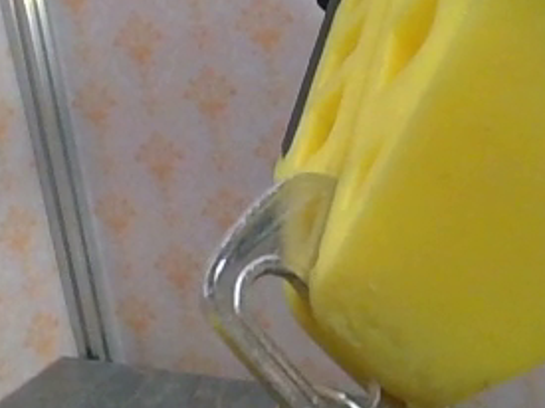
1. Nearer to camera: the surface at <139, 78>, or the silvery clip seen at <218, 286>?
the silvery clip seen at <218, 286>
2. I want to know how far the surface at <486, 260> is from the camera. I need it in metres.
0.065 m
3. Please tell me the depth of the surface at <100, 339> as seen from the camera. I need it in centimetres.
91.0 cm
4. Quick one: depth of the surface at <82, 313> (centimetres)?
89.8 cm
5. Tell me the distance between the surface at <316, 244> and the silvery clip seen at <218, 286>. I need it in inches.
0.4 in
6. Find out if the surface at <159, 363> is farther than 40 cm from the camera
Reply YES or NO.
YES
